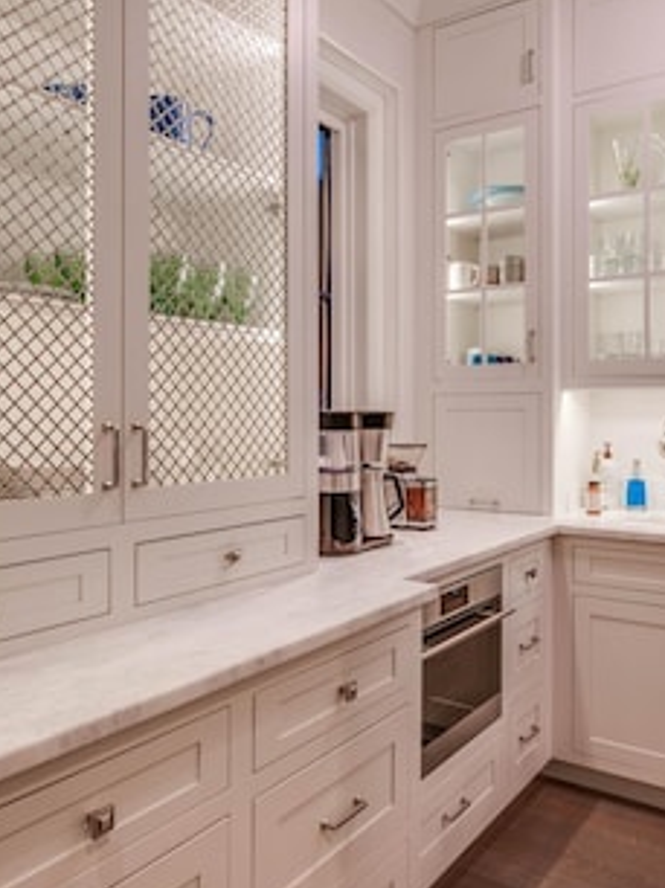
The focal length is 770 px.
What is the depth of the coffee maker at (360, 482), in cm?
214.5
